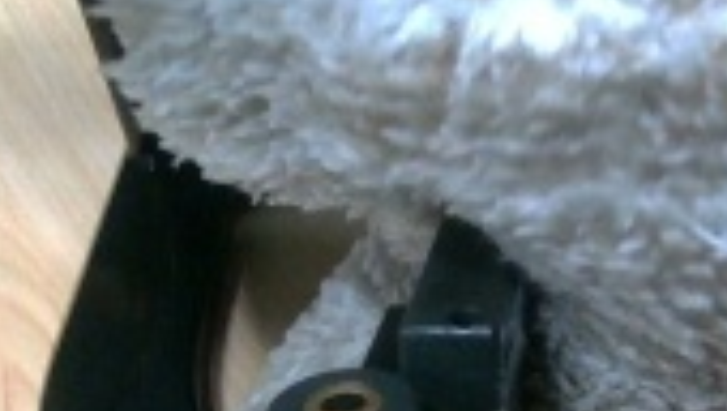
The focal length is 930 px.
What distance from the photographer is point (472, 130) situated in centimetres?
8.3

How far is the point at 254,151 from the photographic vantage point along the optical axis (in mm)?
100

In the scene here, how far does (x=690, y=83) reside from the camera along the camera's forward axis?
2.89 inches

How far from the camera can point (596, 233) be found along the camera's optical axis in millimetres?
80

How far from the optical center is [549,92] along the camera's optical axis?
0.255 feet

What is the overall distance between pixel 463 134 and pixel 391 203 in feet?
0.053

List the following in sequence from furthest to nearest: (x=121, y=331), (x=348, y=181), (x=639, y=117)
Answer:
1. (x=121, y=331)
2. (x=348, y=181)
3. (x=639, y=117)

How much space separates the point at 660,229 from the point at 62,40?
0.406 metres

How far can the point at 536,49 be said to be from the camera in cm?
7.7

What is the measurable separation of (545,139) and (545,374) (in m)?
0.023

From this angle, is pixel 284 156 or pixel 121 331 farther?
pixel 121 331

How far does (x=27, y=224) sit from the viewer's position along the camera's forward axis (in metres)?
0.344

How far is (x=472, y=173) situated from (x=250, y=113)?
2.6 cm

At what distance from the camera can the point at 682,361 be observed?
8.1 centimetres

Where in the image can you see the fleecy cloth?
[635, 70]

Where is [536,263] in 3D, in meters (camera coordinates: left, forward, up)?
(-0.016, 0.085, -0.005)

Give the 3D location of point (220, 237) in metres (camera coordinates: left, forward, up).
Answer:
(0.044, 0.317, -0.010)

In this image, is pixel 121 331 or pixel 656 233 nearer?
pixel 656 233
